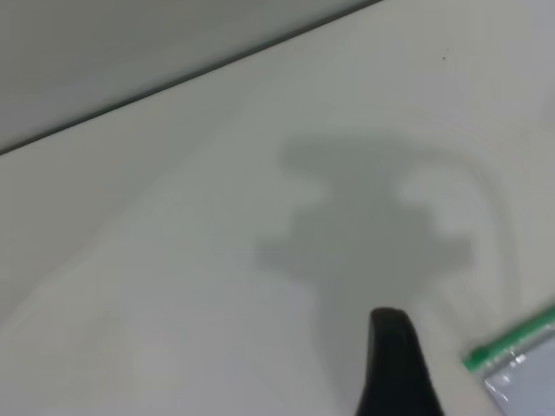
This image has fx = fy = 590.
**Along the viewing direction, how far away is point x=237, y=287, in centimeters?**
48.0

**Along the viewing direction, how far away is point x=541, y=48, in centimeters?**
43.8

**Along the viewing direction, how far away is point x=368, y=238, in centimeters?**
45.9

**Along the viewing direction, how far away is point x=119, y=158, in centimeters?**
50.2

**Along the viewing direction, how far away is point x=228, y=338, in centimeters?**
48.1

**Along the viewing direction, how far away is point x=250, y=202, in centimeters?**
47.8

